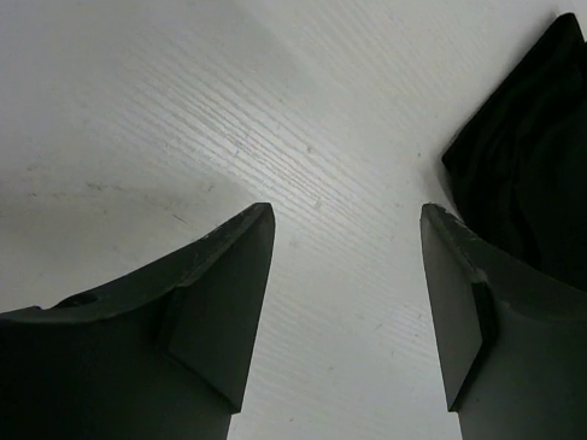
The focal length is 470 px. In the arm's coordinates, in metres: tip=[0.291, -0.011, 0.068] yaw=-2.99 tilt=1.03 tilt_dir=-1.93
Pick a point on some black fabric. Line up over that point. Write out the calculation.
Black fabric: at (550, 166)
Going straight down, the gripper lands at: (261, 199)
Error right in the image ~ 0.179 m
Error up in the image ~ 0.008 m
Image right, in the arm's axes = (cos(yaw), sin(yaw)) = (cos(-2.99), sin(-2.99)) = (-0.989, -0.151)
Image up, in the arm's axes = (-sin(yaw), cos(yaw)) = (0.151, -0.989)
Move = error right * image right + error up * image up = 0.179 * (-0.989, -0.151) + 0.008 * (0.151, -0.989) = (-0.176, -0.035) m
New position = tip + move = (0.291, -0.011) + (-0.176, -0.035) = (0.115, -0.046) m
Distance to move = sqrt((-0.176)**2 + (-0.035)**2) = 0.179 m
Already lined up (within 0.02 m)? 0.179 >= 0.02, so no
